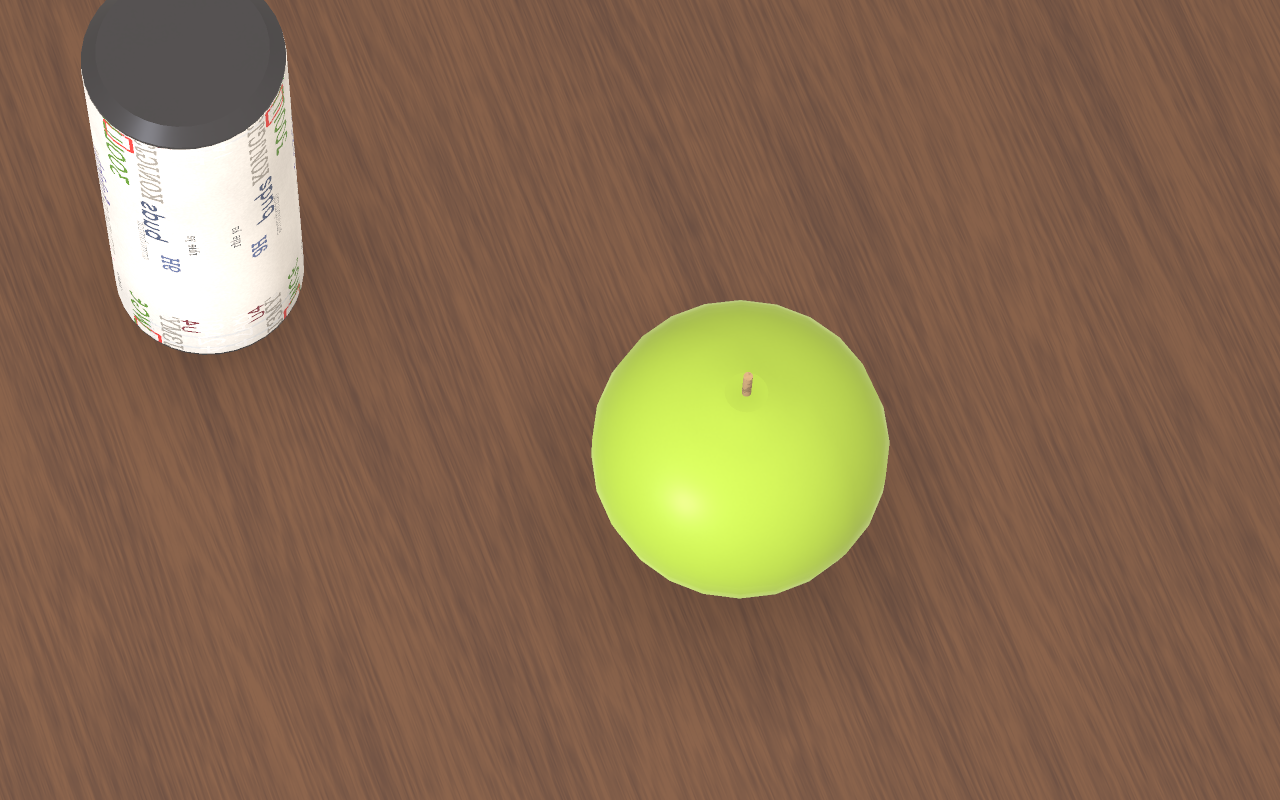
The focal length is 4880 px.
Give an estimate of the distance between the can @ 196,167 and the point at 749,496.
1) 0.10 m 2) 0.06 m 3) 0.17 m 4) 0.04 m
=> 3
How far away from the viewer does the can @ 196,167 sit?
1) 1.26 m 2) 0.69 m
=> 1
What distance is the point at 520,293 from the camera at?
1) 0.51 m 2) 1.38 m 3) 0.84 m
=> 2
what is distance of the point at 199,528 to the camera
1) 2.83 m 2) 0.64 m 3) 1.35 m 4) 0.31 m
=> 3
What is the distance between the camera and the point at 771,432?
1) 2.48 m 2) 1.28 m
=> 2
Does the point at 749,496 sit beyond the 2 m mark from the camera?
1) No 2) Yes
=> 1
If I'm looking through this camera, how far away is the point at 866,738?
1) 0.64 m 2) 1.33 m 3) 0.92 m
=> 2
